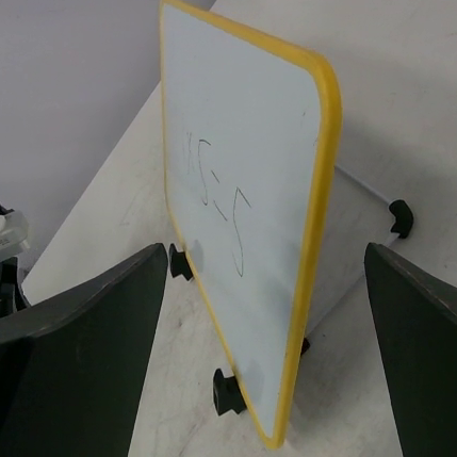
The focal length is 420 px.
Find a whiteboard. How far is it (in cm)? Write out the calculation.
Position in the image: (234, 137)
Endpoints: (249, 28), (258, 433)
Size in the image = sqrt((258 - 249)^2 + (433 - 28)^2) = 405 px
Physical size: about 21.8 cm
Distance from the camera = focal length * physical size / size in the image = 420 * 21.8 / 405 = 22.6 cm
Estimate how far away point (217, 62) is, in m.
0.231
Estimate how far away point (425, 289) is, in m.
0.101
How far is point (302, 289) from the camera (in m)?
0.167
